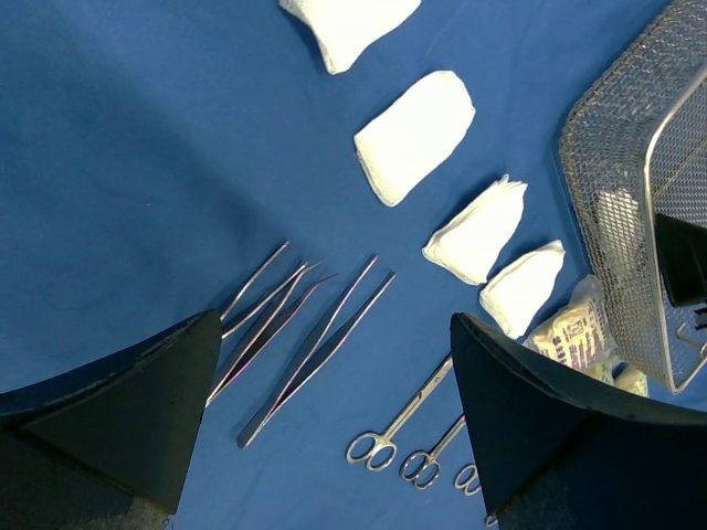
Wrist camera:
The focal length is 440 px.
Looking at this photo, is the point at (268, 72) or the point at (594, 354) farther from where the picture was taken?
(1) the point at (594, 354)
(2) the point at (268, 72)
(1)
I'm trying to tell which is farther from the camera, the point at (317, 465) or the point at (474, 437).
(1) the point at (317, 465)
(2) the point at (474, 437)
(1)
how far is it the point at (268, 72) to the point at (683, 253)
(1) 129.6 cm
(2) 16.9 cm
(3) 33.3 cm
(4) 65.7 cm
(3)
How far is it from the point at (317, 465) over to the point at (66, 133)?
(1) 14.2 cm
(2) 25.2 cm
(2)
How far off is the point at (66, 133) from whoever took this picture?
(1) 5.0 cm
(2) 16.0 cm
(3) 28.7 cm
(4) 9.0 cm
(2)
